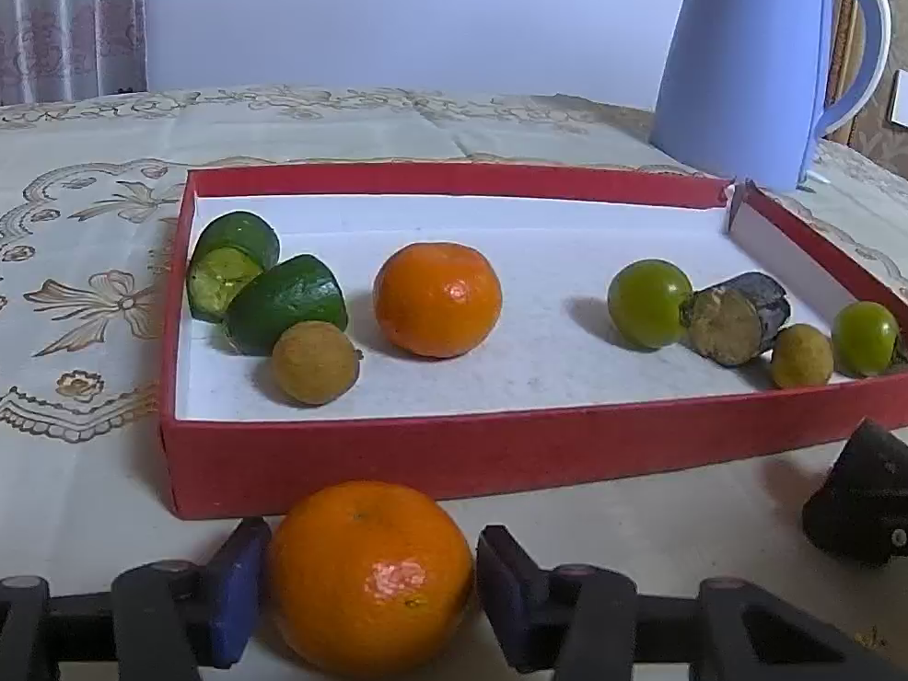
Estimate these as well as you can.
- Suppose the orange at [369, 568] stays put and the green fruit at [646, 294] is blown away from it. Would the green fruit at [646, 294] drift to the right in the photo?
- yes
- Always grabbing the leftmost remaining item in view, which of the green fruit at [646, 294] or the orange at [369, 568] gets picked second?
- the green fruit
